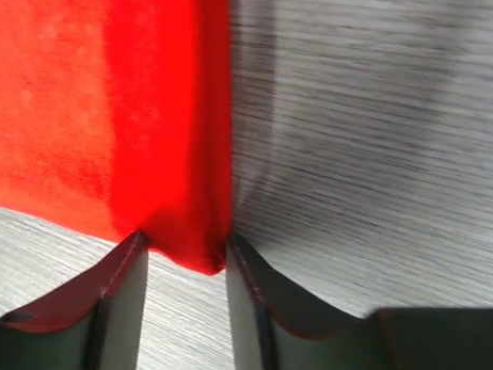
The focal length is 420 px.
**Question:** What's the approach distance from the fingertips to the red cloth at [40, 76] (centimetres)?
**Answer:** 4.4 cm

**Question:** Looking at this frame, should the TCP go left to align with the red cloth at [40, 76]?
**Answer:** yes

